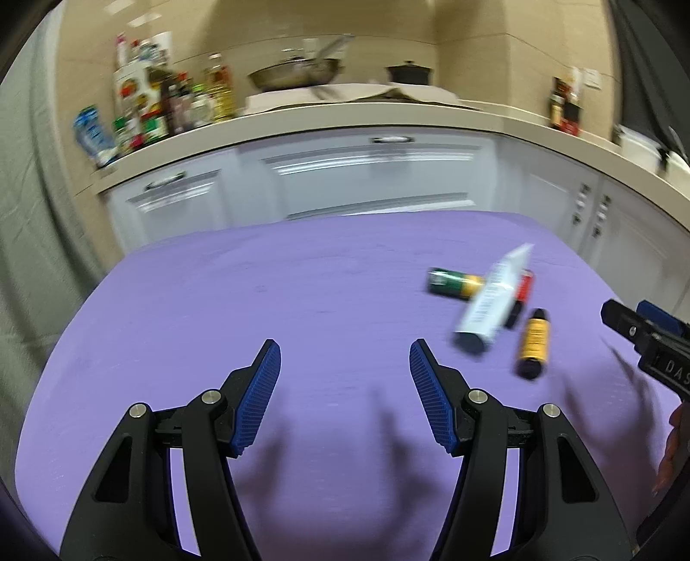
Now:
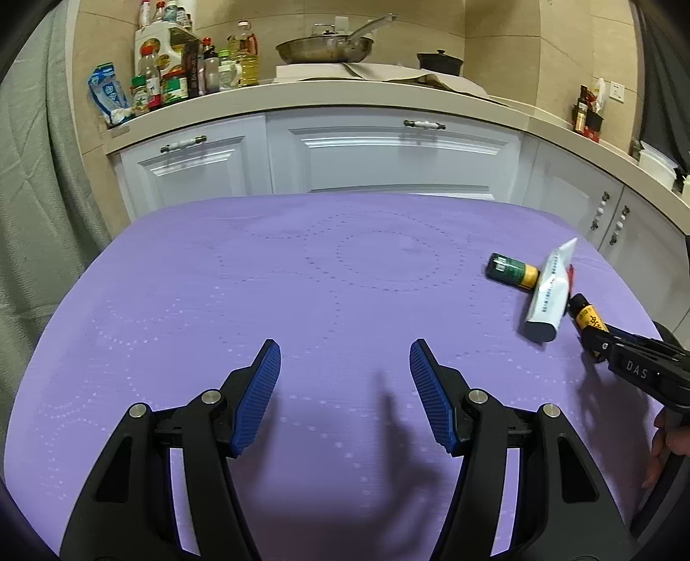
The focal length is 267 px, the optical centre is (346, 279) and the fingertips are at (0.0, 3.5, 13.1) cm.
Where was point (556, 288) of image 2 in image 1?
[499, 296]
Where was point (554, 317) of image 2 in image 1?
[488, 326]
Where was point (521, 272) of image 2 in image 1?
[463, 283]
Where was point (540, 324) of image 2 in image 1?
[470, 336]
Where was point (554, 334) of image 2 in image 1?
[484, 344]
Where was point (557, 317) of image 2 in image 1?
[491, 326]
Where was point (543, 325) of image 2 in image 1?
[473, 336]
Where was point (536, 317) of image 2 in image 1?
[464, 328]
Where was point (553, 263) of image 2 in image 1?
[496, 272]
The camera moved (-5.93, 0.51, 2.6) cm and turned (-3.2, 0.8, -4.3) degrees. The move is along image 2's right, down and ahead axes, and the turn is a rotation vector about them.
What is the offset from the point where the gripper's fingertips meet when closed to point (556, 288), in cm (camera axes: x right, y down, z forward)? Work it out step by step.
In image 1: (499, 296)
Lens distortion: too large to triangulate
Depth ≈ 17.7 cm
Right of the camera ≈ 18.1 cm
Down from the camera ≈ 0.8 cm
From the fingertips = (right, down, depth) - fingertips = (18.1, 0.8, 17.7) - (0.0, 3.5, 13.1) = (18.1, -2.7, 4.6) cm
Between the fingers? no
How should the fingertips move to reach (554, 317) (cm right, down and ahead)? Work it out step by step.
In image 1: (488, 326)
Lens distortion: too large to triangulate
Depth ≈ 16.0 cm
Right of the camera ≈ 16.2 cm
Down from the camera ≈ 3.0 cm
From the fingertips = (right, down, depth) - fingertips = (16.2, 3.0, 16.0) - (0.0, 3.5, 13.1) = (16.2, -0.5, 2.9) cm
Between the fingers? no
